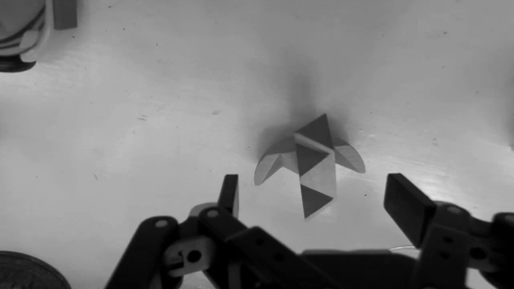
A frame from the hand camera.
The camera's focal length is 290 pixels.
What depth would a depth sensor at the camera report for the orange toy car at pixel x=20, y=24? 135 mm.
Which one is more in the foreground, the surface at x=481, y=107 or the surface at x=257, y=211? The surface at x=481, y=107.
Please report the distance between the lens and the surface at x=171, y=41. 177 mm.
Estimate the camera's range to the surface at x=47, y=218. 248 mm.
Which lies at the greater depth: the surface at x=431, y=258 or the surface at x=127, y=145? The surface at x=127, y=145.
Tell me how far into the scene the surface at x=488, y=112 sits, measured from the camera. 192 mm.
